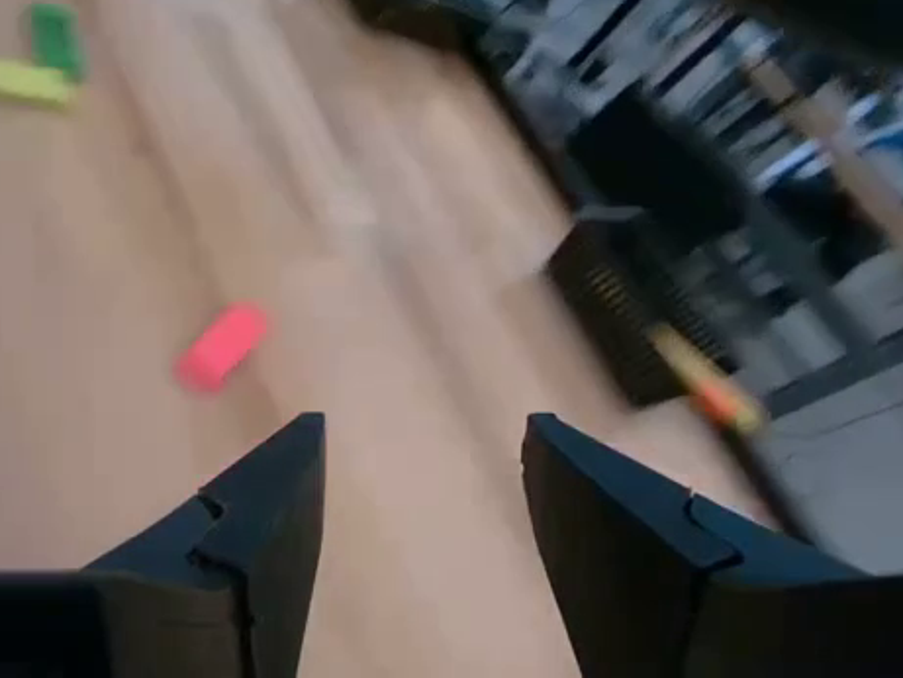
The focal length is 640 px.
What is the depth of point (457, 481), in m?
0.328
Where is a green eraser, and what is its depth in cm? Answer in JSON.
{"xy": [51, 18], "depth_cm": 32.8}
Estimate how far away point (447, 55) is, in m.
0.620
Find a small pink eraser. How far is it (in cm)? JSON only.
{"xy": [230, 338], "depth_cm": 28.4}
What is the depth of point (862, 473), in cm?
316.7
